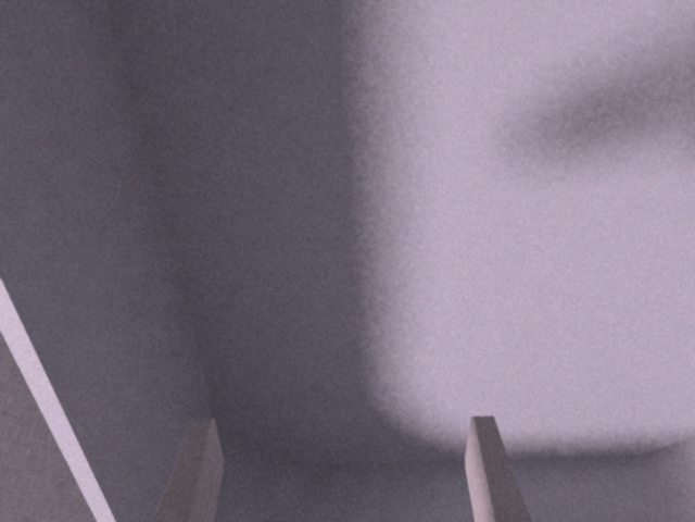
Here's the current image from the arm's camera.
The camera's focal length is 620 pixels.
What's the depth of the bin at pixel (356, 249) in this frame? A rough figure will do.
21 centimeters.
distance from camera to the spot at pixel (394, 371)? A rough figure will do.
25 centimeters.
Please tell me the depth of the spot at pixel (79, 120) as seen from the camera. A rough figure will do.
15 centimeters.
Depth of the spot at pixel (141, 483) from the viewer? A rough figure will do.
18 centimeters.
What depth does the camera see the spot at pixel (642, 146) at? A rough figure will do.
19 centimeters.
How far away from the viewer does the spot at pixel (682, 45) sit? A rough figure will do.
17 centimeters.
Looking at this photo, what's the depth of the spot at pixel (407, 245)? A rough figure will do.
21 centimeters.
